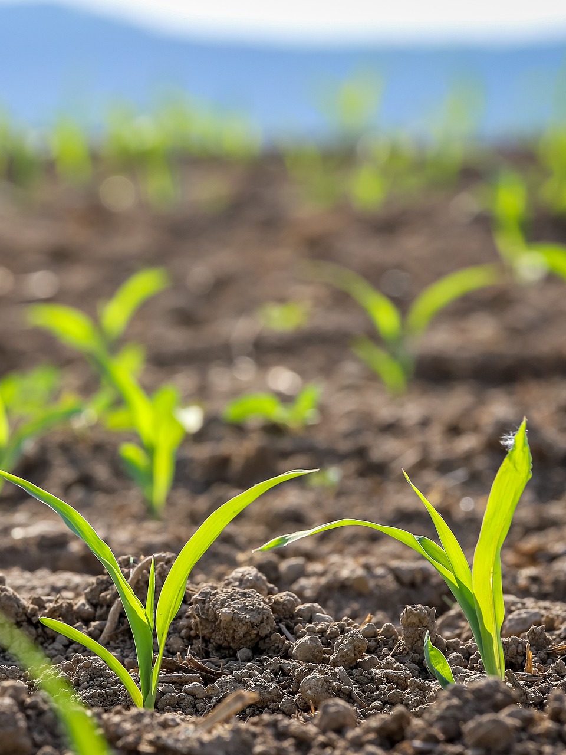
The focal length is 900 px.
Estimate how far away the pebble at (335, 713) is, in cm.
108.7
